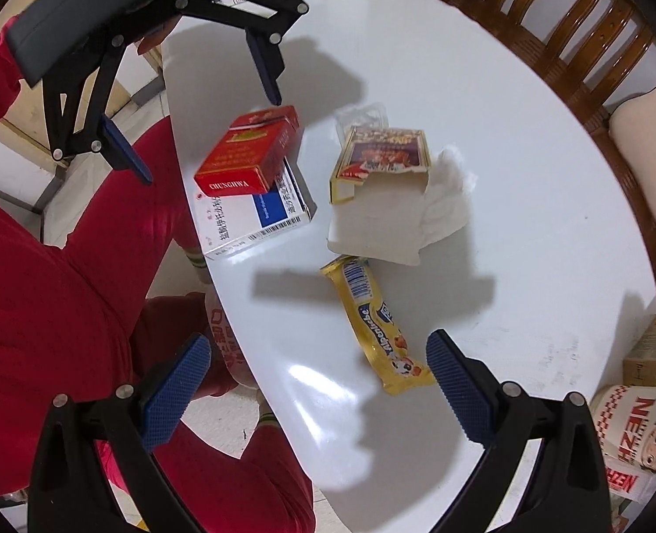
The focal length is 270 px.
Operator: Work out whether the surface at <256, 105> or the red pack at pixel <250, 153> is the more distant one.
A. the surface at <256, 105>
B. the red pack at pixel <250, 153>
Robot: A.
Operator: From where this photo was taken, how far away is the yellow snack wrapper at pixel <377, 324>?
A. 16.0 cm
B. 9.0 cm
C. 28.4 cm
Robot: A.
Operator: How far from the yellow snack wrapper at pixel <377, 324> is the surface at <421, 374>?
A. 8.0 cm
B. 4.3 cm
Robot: B.
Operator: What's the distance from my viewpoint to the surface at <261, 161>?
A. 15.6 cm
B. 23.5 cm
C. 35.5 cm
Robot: A.
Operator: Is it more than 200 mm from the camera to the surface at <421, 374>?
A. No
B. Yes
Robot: A.
